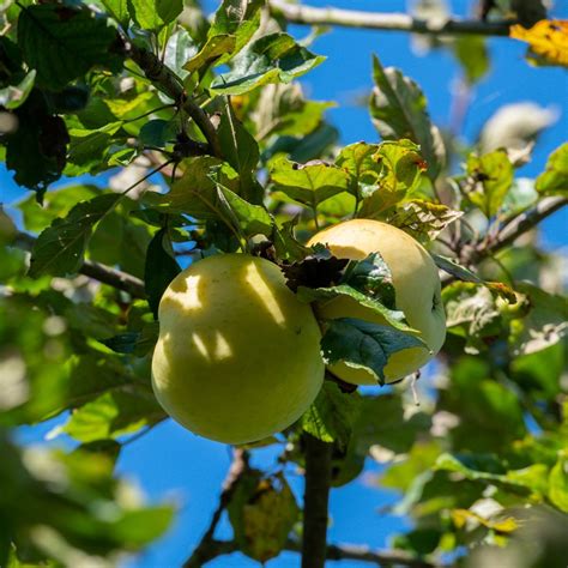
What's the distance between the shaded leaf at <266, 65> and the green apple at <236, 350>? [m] 0.141 meters.
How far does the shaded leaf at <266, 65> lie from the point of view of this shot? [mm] 663 millimeters.
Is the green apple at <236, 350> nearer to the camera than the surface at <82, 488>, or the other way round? The surface at <82, 488>.
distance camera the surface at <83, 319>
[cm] 81.4 centimeters.
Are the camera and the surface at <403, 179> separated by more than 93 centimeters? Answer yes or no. No.
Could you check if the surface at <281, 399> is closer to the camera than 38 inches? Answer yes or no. Yes.
